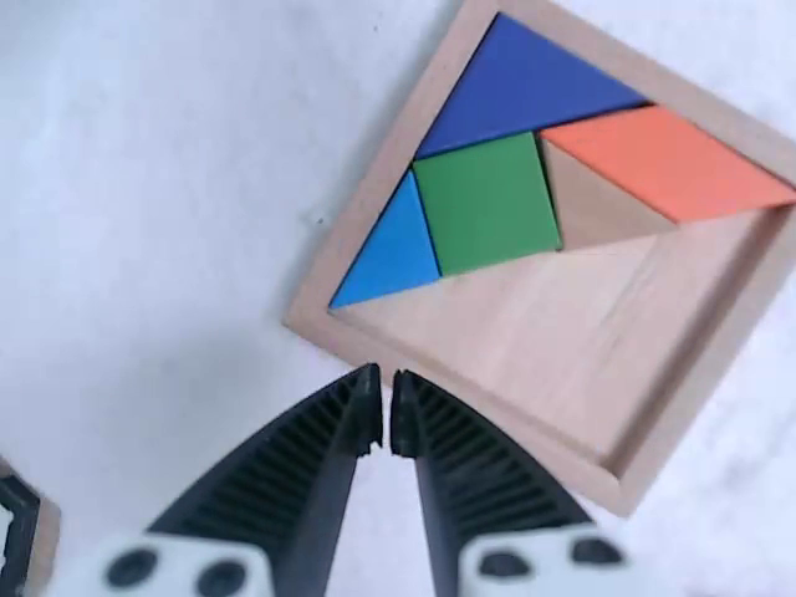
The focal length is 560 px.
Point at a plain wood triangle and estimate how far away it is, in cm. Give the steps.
Location: (600, 209)
Edge pixels: (566, 249), (609, 182)
Span in pixels = sqrt((609 - 566)^2 + (249 - 182)^2) = 80 px
Actual span ≈ 2.4 cm
Distance from the camera = focal length * actual span / span in pixels = 560 * 2.4 / 80 = 16.8 cm
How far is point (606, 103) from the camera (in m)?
0.172
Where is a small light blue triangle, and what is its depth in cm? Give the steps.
Location: (396, 249)
Edge pixels: (368, 237), (438, 278)
Span in pixels = sqrt((438 - 368)^2 + (278 - 237)^2) = 81 px
Actual span ≈ 2.6 cm
Distance from the camera = focal length * actual span / span in pixels = 560 * 2.6 / 81 = 18.0 cm
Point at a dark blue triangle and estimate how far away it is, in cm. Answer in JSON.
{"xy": [529, 81], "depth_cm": 17.3}
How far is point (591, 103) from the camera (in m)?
0.172
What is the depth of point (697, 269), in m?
0.179
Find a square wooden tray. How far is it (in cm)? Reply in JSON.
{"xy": [697, 361], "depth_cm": 18.1}
